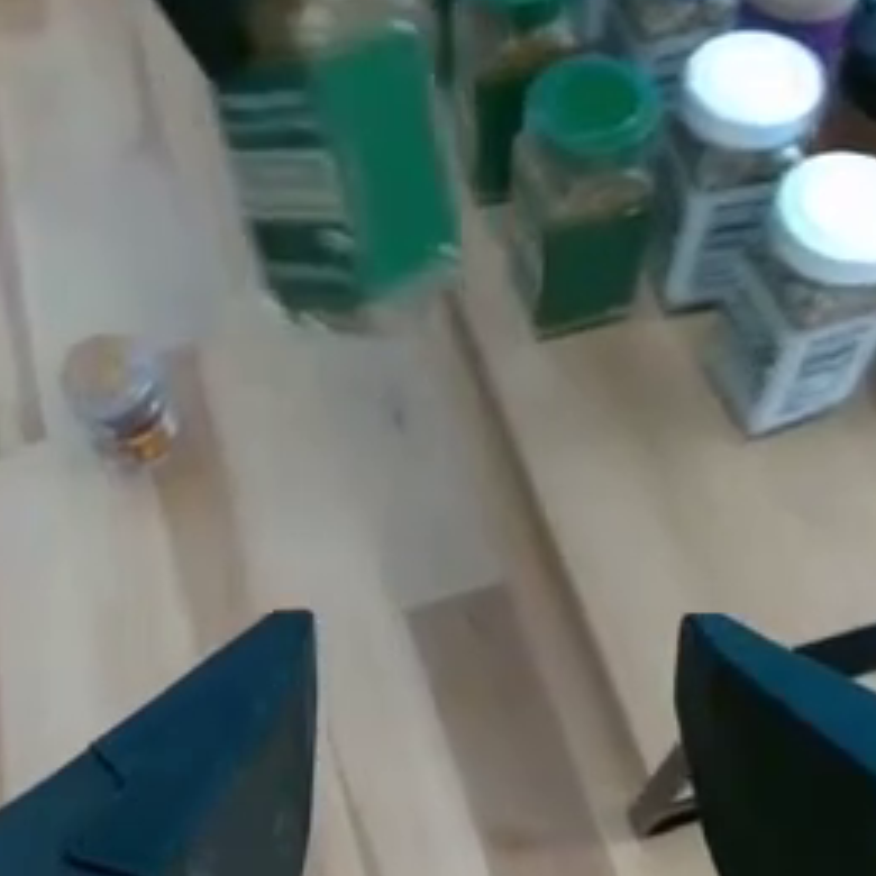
Q: Viewed from the camera, which direction does the green cap at <594, 112> move if it trades places with the white-capped jar at <820, 294>: left or right?
A: Right.
Q: If the camera had to dodge the green-capped spice jar at <587, 183>, which way should it dodge, right or left?
A: Left.
Q: Which way should I push the white-capped jar at <820, 294> to get it farther from the green-capped spice jar at <587, 183>: left or right, from the camera's view?
A: Right.
Q: Which half of a mirrored copy of this photo contains the green cap at <594, 112>, left or right?
A: Left.
